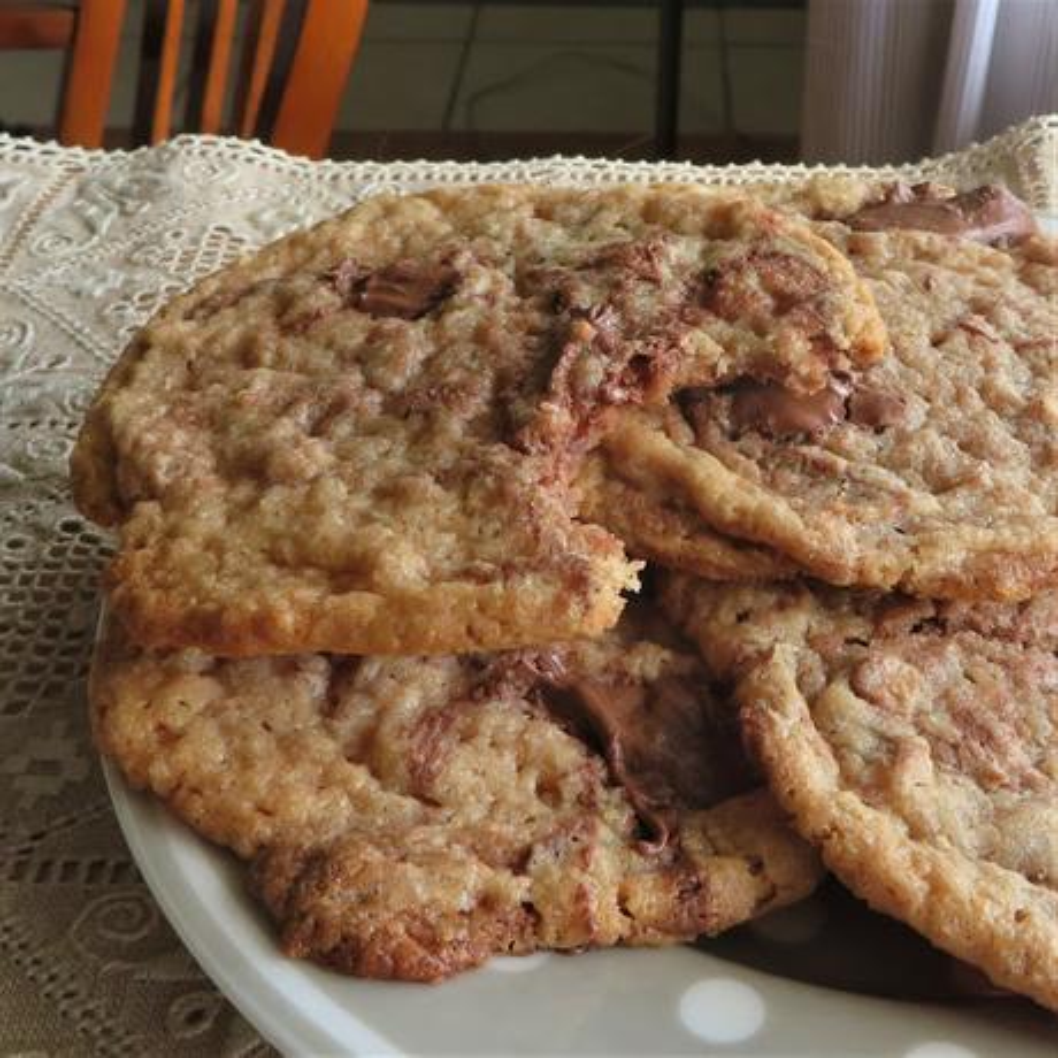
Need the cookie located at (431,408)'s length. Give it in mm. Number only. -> 99
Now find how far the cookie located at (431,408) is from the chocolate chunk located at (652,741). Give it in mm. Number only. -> 50
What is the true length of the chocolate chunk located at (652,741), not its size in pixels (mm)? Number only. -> 29
